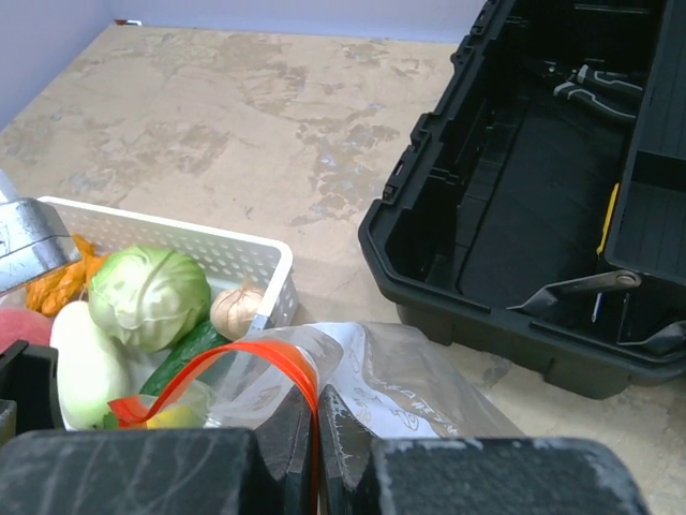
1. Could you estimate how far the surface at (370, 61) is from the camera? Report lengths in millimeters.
635 millimeters.
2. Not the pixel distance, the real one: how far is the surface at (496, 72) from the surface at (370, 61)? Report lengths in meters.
0.209 meters.
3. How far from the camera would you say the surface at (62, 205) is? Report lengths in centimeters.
44.8 centimeters.
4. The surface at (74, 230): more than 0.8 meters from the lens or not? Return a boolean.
False
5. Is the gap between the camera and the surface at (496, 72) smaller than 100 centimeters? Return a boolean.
True
